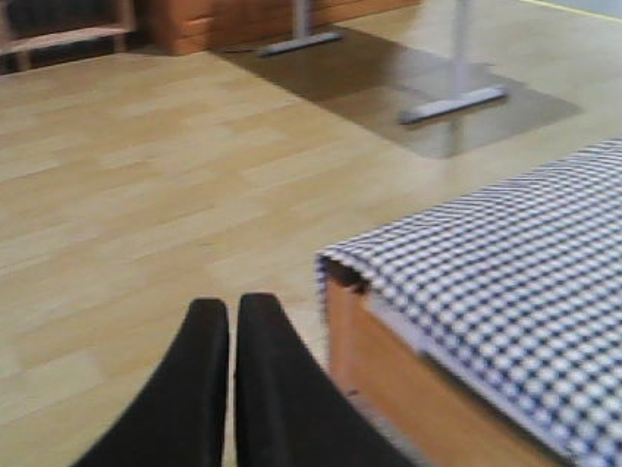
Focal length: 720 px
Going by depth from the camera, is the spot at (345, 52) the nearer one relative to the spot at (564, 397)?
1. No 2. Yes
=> 1
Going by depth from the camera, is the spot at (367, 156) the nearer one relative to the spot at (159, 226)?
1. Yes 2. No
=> 2
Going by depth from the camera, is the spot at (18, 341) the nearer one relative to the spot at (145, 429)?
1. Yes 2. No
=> 2
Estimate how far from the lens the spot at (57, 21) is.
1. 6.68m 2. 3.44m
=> 2
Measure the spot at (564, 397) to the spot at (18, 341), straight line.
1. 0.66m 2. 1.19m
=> 2
